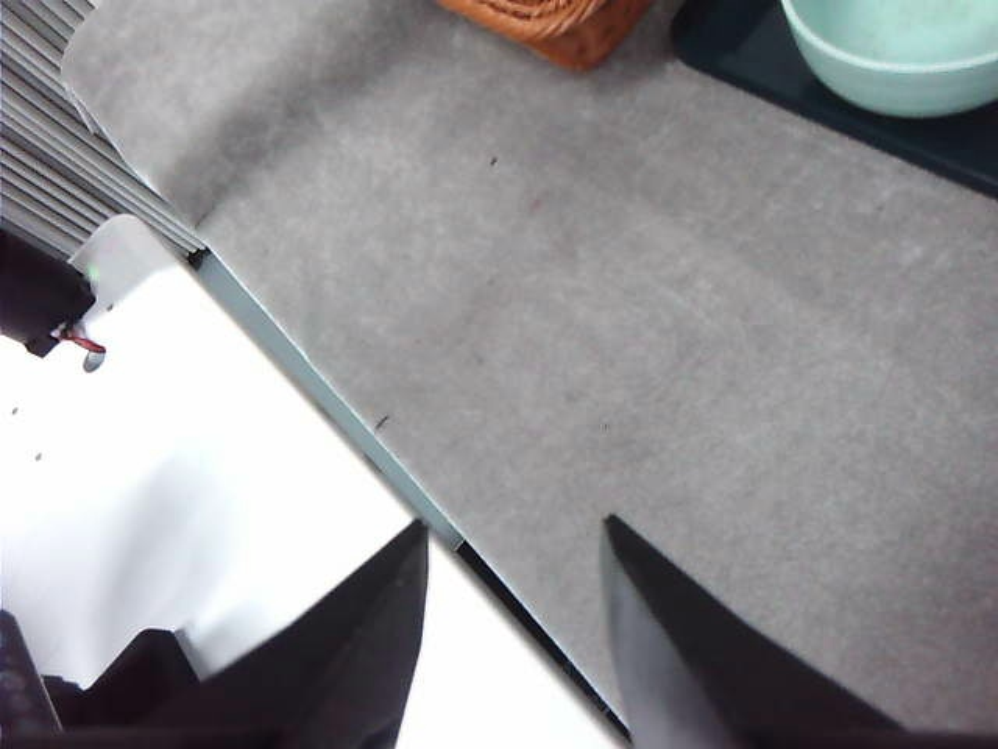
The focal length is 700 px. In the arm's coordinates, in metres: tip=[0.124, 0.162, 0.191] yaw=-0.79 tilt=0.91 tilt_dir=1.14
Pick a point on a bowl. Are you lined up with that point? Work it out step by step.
Bowl: pixel (927, 77)
Going straight down, the gripper lands at: (701, 638)
Error right in the picture ≈ 0.112 m
Error up in the picture ≈ 0.180 m
Picture right, in the arm's axes = (cos(yaw), sin(yaw)) = (cos(-0.79), sin(-0.79)) = (0.704, -0.710)
Picture up, in the arm's axes = (-sin(yaw), cos(yaw)) = (0.710, 0.704)
Move = error right × picture right + error up × picture up = 0.112 × (0.704, -0.710) + 0.180 × (0.710, 0.704) = (0.207, 0.047) m
New position = tip + move = (0.124, 0.162) + (0.207, 0.047) = (0.331, 0.209) m
Length of the move = √(0.207² + 0.047²) = 0.212 m
Lined up (within 0.02 m)? 0.212 ≥ 0.02, so no
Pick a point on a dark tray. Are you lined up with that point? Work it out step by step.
Dark tray: pixel (739, 42)
Going straight down, the gripper lands at: (701, 638)
Error right in the picture ≈ 0.053 m
Error up in the picture ≈ 0.278 m
Picture right, in the arm's axes = (cos(yaw), sin(yaw)) = (cos(-0.79), sin(-0.79)) = (0.704, -0.710)
Picture up, in the arm's axes = (-sin(yaw), cos(yaw)) = (0.710, 0.704)
Move = error right × picture right + error up × picture up = 0.053 × (0.704, -0.710) + 0.278 × (0.710, 0.704) = (0.235, 0.158) m
New position = tip + move = (0.124, 0.162) + (0.235, 0.158) = (0.359, 0.320) m
Length of the move = √(0.235² + 0.158²) = 0.283 m
Lined up (within 0.02 m)? 0.283 ≥ 0.02, so no
